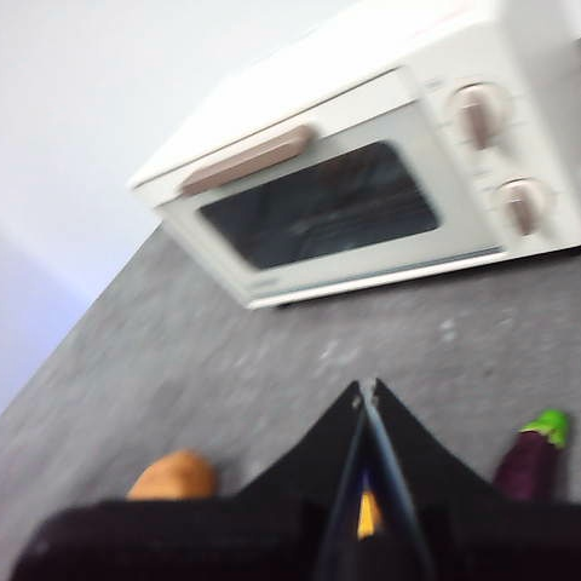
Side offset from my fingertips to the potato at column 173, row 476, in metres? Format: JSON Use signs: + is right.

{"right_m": -0.146}

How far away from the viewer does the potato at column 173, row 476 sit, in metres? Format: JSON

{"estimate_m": 0.416}

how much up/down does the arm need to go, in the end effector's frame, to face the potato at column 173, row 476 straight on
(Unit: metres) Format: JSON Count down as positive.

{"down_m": 0.211}

